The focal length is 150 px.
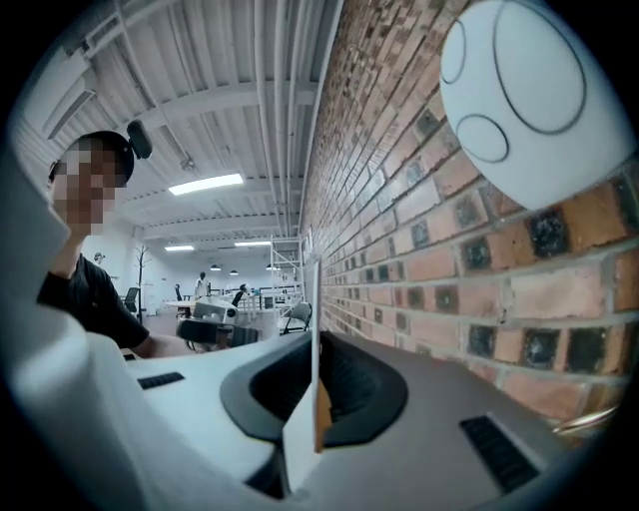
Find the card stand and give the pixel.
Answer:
[316,328]

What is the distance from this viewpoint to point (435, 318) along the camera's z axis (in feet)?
0.713

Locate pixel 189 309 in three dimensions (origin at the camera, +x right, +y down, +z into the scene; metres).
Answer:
(-2.104, 0.914, 1.953)

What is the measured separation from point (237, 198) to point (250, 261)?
219.0 cm

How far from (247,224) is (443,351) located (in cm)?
458.5

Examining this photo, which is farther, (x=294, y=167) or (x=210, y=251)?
(x=210, y=251)

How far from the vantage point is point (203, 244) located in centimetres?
431.6

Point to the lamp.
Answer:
(539,101)

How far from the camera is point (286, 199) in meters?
2.820

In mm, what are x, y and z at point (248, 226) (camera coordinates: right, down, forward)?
(-1986, -807, 4058)

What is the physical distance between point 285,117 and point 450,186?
68.27 inches

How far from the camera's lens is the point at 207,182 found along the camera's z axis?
1720 mm

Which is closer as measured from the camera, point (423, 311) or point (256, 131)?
point (423, 311)

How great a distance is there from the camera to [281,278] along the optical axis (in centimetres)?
329.2

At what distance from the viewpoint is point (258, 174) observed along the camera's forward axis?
2549 millimetres

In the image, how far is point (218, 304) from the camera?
25.3 centimetres

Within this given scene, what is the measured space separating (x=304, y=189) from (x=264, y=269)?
3.158 metres

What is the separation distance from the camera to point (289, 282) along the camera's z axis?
10.382 ft

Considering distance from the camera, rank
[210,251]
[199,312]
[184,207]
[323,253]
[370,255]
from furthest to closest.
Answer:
[210,251] → [184,207] → [323,253] → [370,255] → [199,312]
